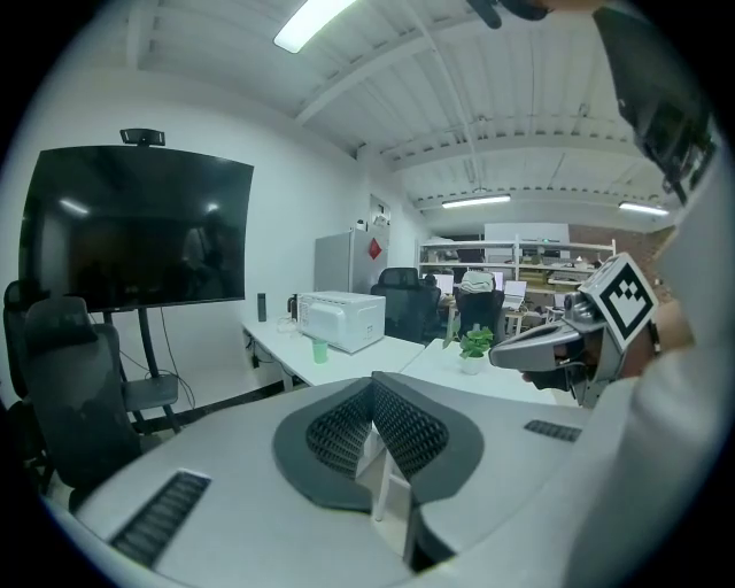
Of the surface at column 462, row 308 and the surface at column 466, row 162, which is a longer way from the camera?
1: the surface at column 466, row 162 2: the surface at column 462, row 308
1: the surface at column 466, row 162
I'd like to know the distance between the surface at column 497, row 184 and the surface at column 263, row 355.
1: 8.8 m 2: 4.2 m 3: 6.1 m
2: 4.2 m
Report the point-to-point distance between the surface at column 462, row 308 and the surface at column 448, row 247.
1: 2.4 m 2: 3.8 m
1: 2.4 m
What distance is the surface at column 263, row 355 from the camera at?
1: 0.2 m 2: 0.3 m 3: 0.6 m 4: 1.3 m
4: 1.3 m
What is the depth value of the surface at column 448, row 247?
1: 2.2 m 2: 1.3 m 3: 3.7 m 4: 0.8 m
3: 3.7 m
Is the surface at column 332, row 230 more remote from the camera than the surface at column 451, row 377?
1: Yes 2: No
1: Yes
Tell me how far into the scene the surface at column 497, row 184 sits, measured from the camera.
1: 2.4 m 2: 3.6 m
1: 2.4 m
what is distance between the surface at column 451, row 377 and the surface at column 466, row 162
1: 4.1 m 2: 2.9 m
2: 2.9 m
